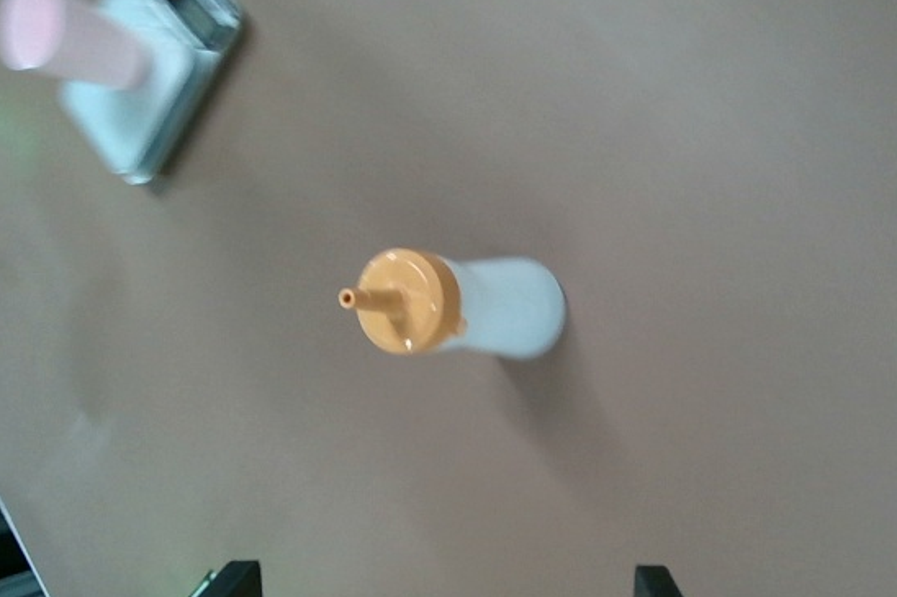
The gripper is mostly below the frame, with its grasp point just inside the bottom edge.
The bottle @ x=459, y=303 is located 181 mm from the end effector's fingertips.
